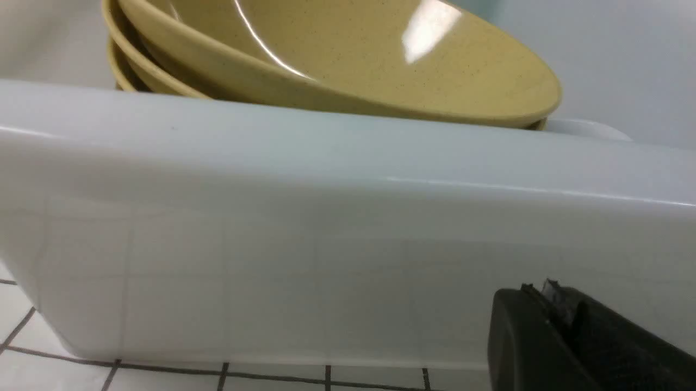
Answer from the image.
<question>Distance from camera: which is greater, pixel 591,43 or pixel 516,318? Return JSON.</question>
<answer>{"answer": "pixel 591,43"}</answer>
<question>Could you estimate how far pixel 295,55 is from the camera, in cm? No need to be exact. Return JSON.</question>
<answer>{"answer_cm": 34}</answer>
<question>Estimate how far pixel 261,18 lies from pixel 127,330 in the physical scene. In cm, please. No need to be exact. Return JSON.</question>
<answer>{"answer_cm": 22}</answer>
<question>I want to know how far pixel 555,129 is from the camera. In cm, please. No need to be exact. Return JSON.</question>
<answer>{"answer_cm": 35}</answer>
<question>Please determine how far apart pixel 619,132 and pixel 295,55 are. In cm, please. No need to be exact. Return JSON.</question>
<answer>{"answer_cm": 24}</answer>
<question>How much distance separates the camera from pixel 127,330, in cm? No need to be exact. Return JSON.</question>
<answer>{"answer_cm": 20}</answer>
